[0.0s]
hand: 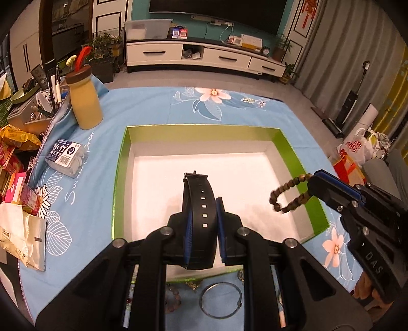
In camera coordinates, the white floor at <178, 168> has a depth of 26.7 cm.
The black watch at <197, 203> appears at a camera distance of 10.5 cm.
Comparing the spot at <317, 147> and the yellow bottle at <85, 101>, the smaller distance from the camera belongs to the yellow bottle at <85, 101>.
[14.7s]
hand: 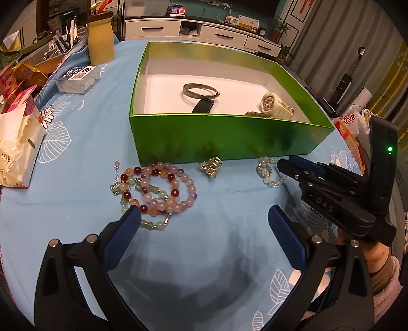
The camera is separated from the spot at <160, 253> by 12.1 cm.
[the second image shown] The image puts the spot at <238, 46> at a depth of 157.4 cm.
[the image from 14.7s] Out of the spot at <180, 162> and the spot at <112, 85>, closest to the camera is the spot at <180, 162>.
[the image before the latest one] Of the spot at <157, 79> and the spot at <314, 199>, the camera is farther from the spot at <157, 79>.
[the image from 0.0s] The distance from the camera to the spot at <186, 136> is 25.1 cm.
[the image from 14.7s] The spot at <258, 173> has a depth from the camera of 19.1 cm.
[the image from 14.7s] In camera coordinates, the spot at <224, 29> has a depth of 133.0 cm.
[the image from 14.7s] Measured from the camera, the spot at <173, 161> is 16.6 cm away.
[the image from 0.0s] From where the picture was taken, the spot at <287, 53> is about 175.7 cm away.
